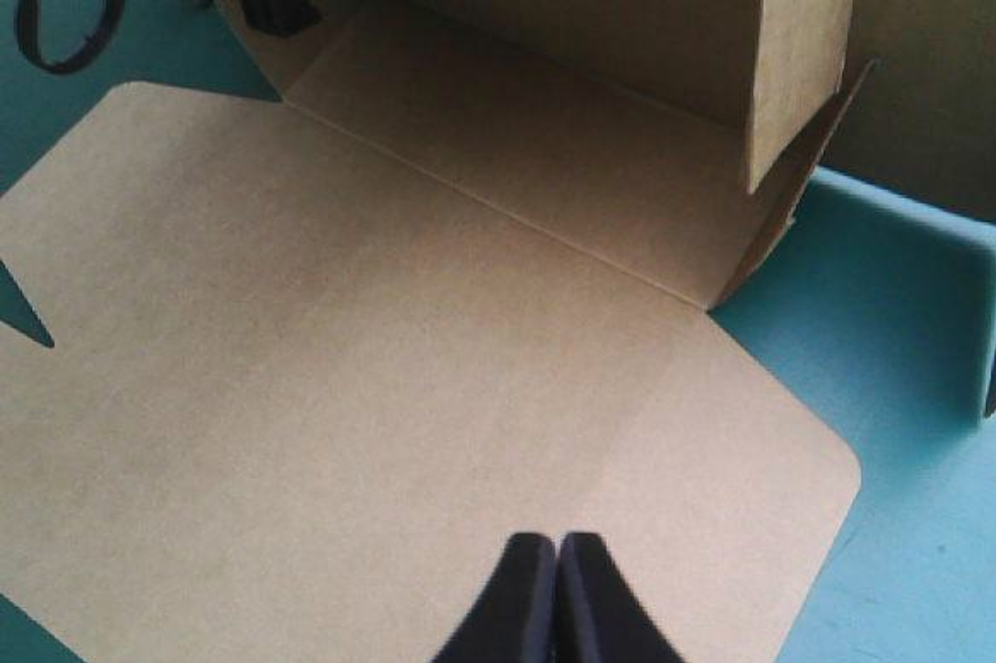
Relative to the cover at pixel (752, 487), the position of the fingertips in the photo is lower.
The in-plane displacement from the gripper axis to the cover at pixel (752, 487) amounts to 9.1 cm right and 11.0 cm down.
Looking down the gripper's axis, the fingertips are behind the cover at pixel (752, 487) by 23.2 cm.
